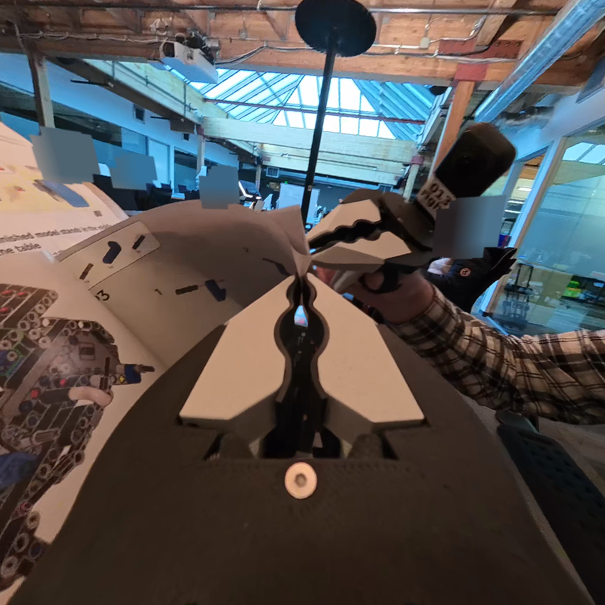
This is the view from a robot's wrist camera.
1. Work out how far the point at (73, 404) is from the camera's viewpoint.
about 10.6 cm
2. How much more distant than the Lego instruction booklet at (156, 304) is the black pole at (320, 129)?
about 126.0 cm
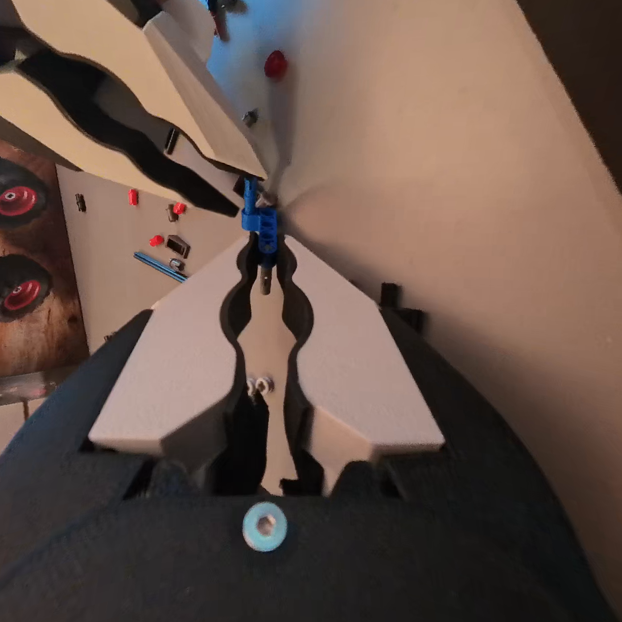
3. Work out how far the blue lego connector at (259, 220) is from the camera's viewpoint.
about 14.4 cm
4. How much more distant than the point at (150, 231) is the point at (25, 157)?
about 7.6 cm
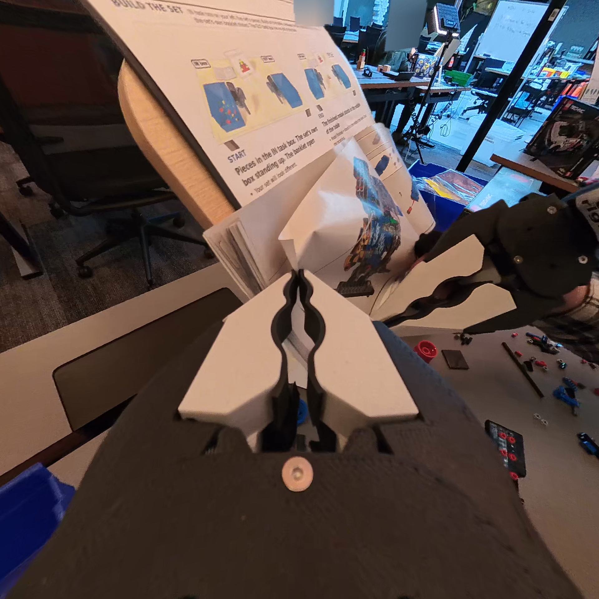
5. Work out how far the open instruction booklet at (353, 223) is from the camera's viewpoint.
about 16.6 cm
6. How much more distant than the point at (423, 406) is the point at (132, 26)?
about 5.1 cm
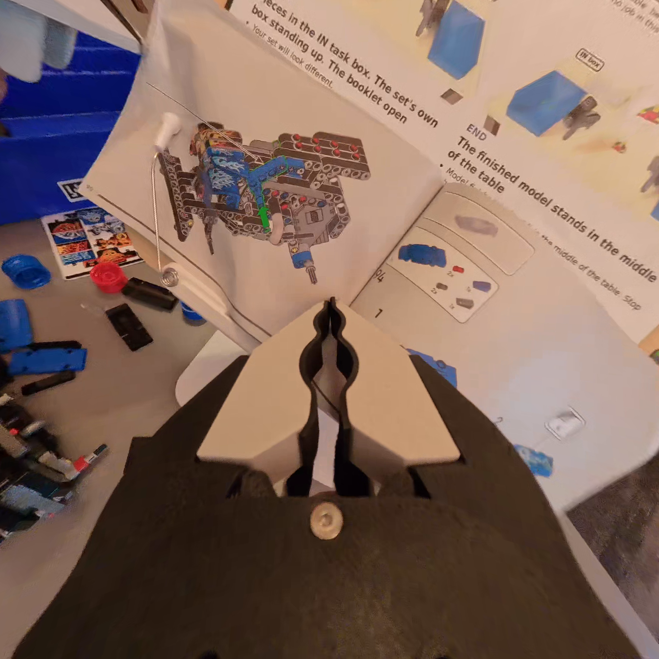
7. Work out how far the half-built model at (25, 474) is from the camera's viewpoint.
about 19.6 cm
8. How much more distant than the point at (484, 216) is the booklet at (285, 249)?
about 2.2 cm
